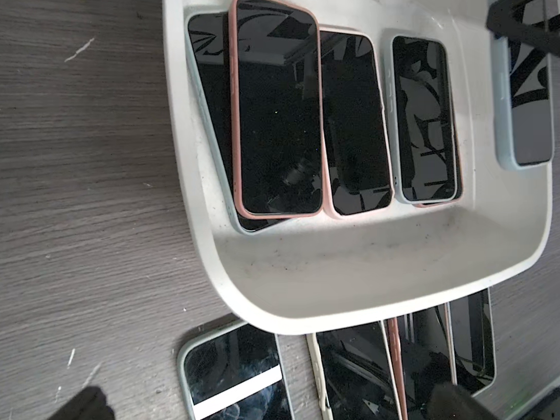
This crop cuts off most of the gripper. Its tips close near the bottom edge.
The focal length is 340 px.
Aligning with the pink case at pixel <274, 103>. Lateral correction? Vertical correction?
[A] right: 0.3 in, then up: 1.7 in [B] right: 0.3 in, then down: 1.7 in
[A]
Given the gripper's current pointing direction, how far ahead of the fingertips is the pink case at pixel <274, 103>?
[A] 4.6 in [B] 7.6 in [C] 2.8 in
[B]
